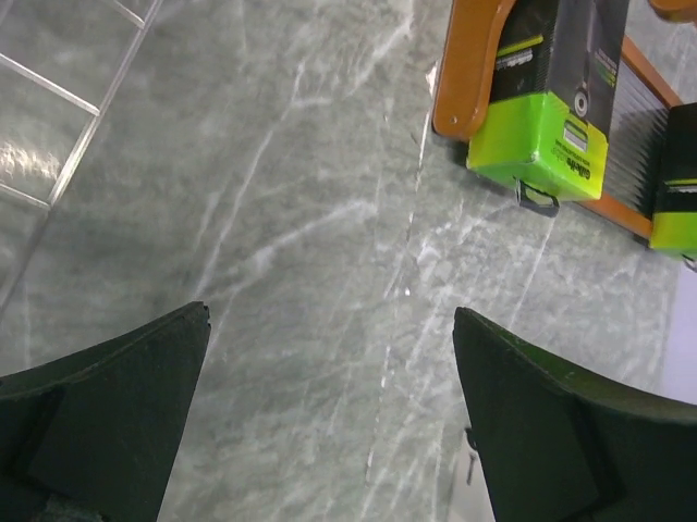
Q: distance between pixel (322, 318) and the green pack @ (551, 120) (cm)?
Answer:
19.8
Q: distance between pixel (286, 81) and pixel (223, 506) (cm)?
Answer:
25.4
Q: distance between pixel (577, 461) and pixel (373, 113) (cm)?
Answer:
25.7
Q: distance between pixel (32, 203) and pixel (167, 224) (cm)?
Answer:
5.7
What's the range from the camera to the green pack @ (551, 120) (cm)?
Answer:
27.6
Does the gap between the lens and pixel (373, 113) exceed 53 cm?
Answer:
nope
